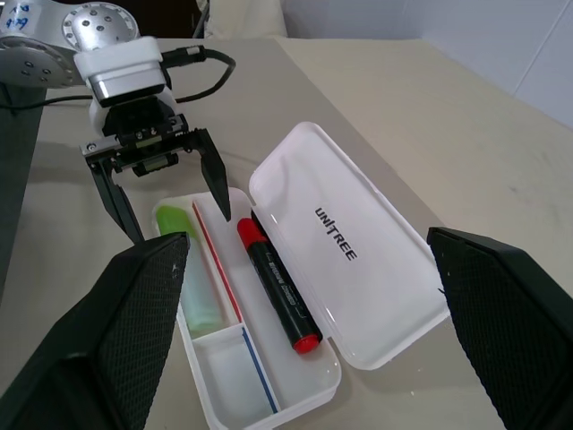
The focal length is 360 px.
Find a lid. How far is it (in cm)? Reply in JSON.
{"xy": [363, 270], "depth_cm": 24.5}
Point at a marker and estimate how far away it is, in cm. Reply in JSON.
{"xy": [301, 329], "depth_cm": 24.0}
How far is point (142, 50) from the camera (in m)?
0.210
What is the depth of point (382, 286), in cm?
23.4
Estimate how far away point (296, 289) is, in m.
0.264
